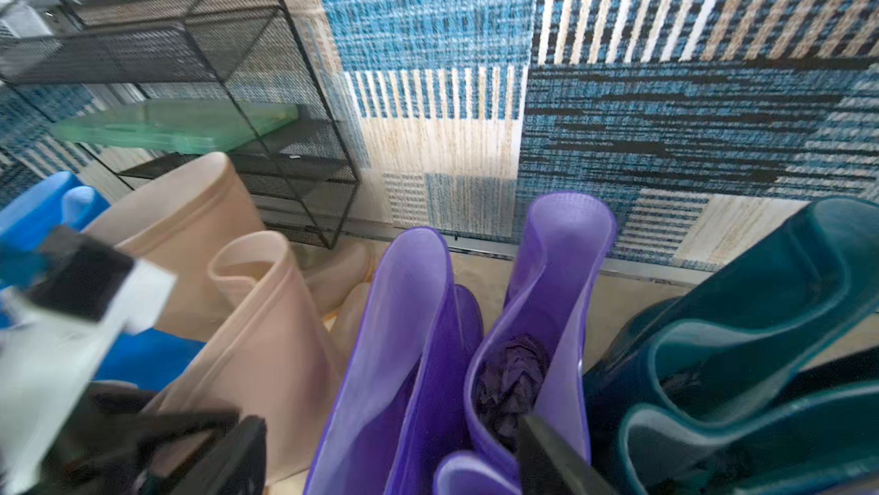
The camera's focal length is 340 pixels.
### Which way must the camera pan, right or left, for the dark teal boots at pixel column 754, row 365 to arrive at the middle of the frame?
right

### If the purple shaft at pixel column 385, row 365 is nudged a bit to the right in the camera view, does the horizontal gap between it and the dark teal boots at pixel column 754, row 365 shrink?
yes

